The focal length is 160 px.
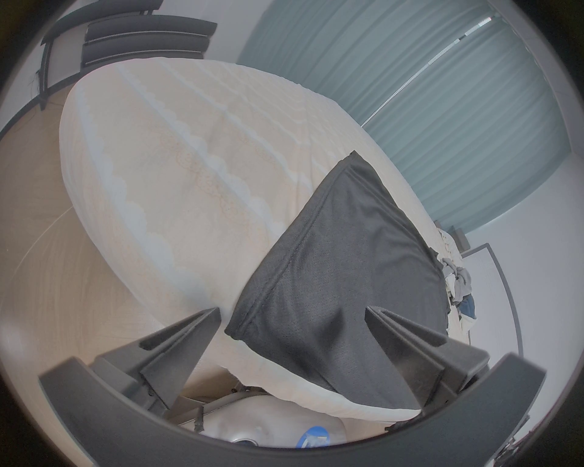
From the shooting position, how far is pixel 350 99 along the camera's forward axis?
1139 millimetres

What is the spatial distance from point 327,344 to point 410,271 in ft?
0.84

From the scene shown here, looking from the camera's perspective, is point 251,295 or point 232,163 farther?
point 232,163

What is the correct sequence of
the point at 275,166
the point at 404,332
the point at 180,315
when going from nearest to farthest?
the point at 404,332 < the point at 180,315 < the point at 275,166

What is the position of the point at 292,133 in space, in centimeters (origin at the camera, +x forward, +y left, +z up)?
(22.9, -0.3, 16.2)

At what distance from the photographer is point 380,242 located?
0.22m

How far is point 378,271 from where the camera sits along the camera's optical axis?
0.592 ft

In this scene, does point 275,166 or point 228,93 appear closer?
point 275,166

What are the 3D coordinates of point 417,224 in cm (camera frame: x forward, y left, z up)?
(50.5, -48.6, 3.3)

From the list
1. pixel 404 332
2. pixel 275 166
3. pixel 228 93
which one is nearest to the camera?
pixel 404 332

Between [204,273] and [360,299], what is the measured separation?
0.14 meters

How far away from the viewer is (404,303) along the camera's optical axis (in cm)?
19.8

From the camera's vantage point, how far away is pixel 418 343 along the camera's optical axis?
0.05 metres

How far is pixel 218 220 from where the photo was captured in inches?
4.07

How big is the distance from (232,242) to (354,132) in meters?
0.77

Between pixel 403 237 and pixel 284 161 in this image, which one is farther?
pixel 403 237

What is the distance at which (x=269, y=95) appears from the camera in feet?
0.93

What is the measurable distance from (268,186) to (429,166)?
1796mm

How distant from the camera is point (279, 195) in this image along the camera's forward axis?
148 millimetres

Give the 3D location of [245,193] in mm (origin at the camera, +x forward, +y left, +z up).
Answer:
(126, 37, 33)

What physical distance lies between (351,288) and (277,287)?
0.250 feet

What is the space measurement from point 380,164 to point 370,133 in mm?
1004

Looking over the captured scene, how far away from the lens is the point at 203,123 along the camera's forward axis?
13.3cm
